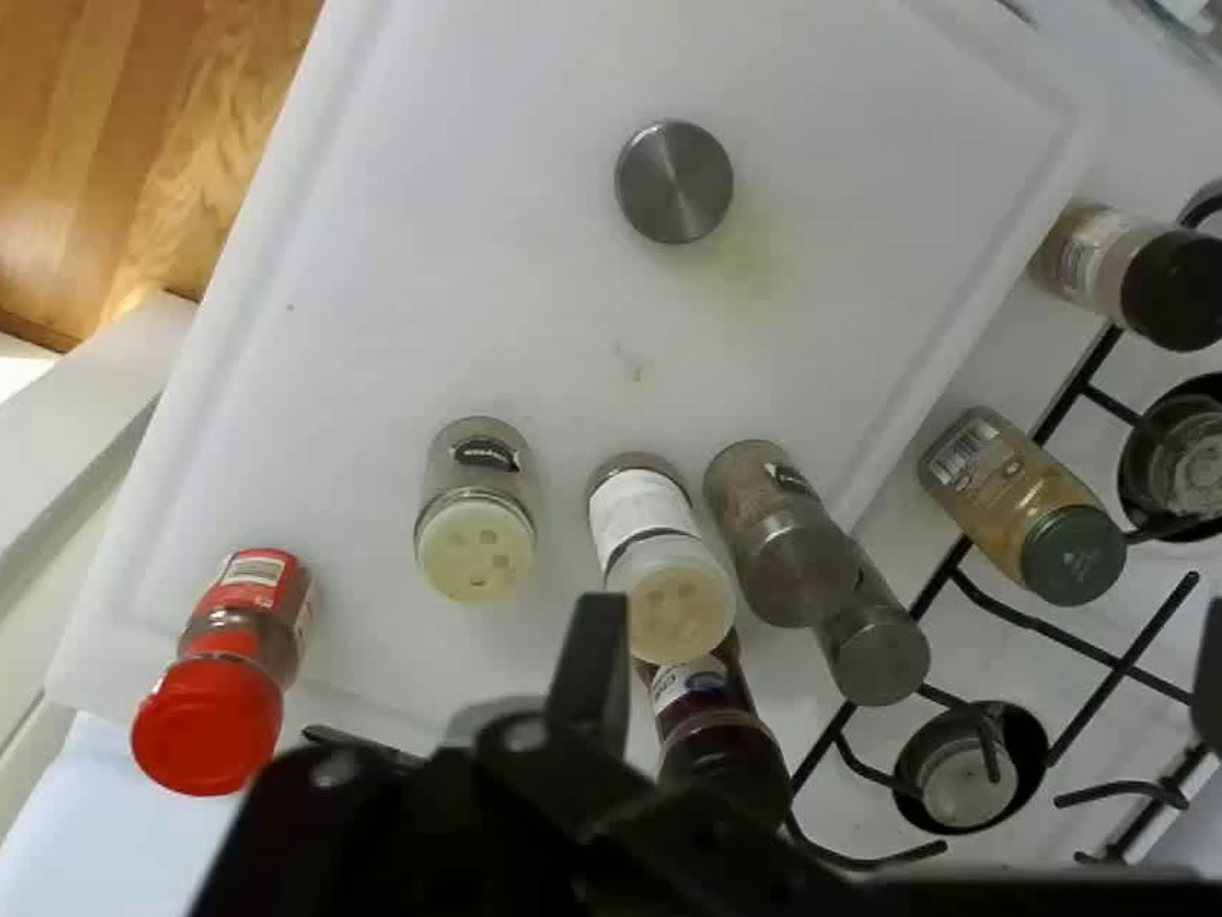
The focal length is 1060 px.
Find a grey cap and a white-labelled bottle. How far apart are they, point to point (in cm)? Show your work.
Grey cap: pixel (676, 180), depth ≈ 40.0 cm
White-labelled bottle: pixel (651, 535), depth ≈ 38.5 cm
Difference in the image plane ≈ 13.4 cm
Depth difference = 40.0 − 38.5 = 1.5 cm
Total distance = √(difference in the image plane² + depth difference²) = √(13.4² + 1.5²) = 13.5 cm
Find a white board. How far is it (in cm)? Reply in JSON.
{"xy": [428, 275], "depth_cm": 41.1}
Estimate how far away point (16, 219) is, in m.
1.256
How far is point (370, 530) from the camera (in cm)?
45.3
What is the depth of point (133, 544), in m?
0.439
